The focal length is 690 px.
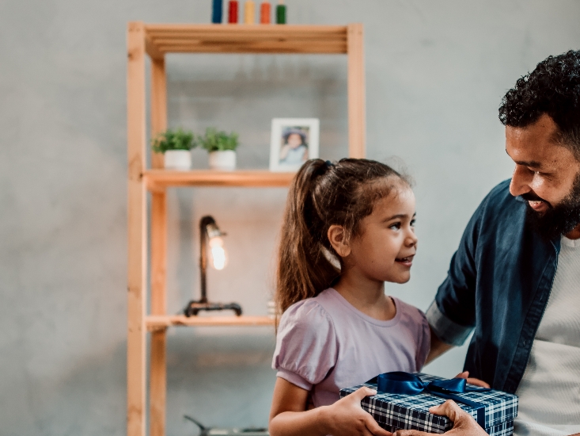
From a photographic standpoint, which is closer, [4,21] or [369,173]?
[369,173]

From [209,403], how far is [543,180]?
4.66 ft

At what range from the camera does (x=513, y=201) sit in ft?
4.89

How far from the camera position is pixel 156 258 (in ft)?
7.53

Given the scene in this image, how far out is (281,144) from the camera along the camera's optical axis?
214 centimetres

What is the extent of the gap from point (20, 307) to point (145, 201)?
59 centimetres

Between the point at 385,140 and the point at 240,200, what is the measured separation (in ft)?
1.70

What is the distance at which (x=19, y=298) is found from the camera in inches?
91.9

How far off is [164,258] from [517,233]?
1.26m

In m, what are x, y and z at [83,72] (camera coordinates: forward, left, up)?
(2.38, 0.68, 0.48)

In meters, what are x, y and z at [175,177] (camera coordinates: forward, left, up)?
(2.07, 0.33, 0.12)

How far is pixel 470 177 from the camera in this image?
2.27 meters

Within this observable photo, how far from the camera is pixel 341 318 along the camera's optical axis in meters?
1.35

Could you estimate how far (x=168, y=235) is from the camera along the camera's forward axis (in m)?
2.34

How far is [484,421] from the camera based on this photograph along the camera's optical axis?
3.68 feet

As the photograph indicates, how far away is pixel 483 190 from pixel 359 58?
2.01ft

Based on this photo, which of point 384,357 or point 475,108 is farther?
point 475,108

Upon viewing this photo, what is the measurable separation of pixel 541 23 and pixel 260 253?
3.91 ft

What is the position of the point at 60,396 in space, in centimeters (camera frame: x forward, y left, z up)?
(231, 76, -59)

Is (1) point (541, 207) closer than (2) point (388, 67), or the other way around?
(1) point (541, 207)

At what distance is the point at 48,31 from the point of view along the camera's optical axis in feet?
7.86
